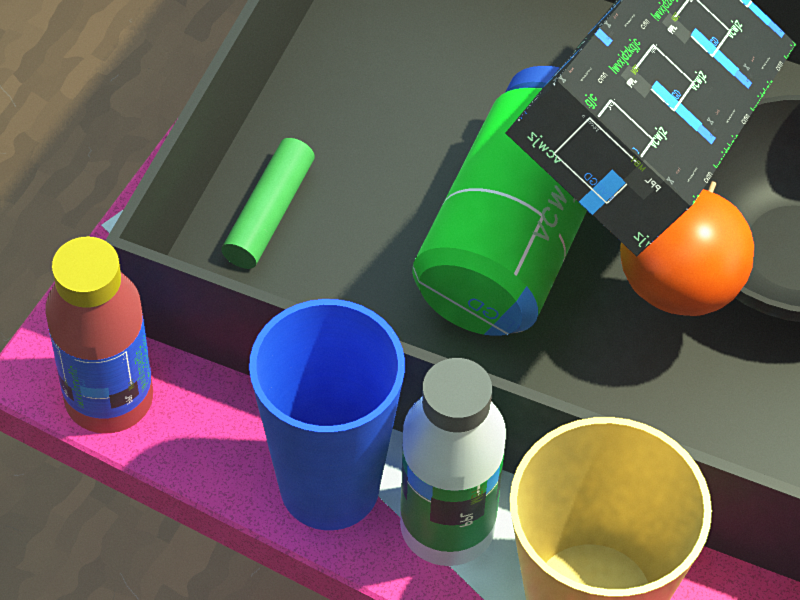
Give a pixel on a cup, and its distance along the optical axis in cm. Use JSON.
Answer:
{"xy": [607, 513], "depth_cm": 109.4}

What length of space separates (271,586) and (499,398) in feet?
2.403

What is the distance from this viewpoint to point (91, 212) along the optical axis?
6.452 feet

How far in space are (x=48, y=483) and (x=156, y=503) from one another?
0.698m

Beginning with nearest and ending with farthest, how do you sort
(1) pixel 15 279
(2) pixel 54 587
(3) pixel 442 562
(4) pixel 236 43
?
(3) pixel 442 562 < (4) pixel 236 43 < (2) pixel 54 587 < (1) pixel 15 279

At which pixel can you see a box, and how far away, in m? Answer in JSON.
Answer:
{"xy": [651, 108], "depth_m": 1.057}

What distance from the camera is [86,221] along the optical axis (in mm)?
1961

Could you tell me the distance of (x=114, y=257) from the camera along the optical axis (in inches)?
41.88

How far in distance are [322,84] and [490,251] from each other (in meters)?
0.185

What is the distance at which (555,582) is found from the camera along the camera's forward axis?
100.6 cm

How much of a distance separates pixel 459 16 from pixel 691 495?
362 mm

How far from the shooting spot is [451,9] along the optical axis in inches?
50.84

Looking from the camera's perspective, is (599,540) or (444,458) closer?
(444,458)

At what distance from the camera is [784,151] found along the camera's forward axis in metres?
1.220

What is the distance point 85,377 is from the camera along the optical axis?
3.620ft

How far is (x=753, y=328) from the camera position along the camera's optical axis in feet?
3.880

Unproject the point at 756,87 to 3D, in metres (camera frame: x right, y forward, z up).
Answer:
(0.171, 1.128, 0.102)

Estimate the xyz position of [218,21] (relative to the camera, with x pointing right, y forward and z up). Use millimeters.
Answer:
(-161, 2079, 246)

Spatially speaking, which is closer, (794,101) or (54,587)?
(794,101)
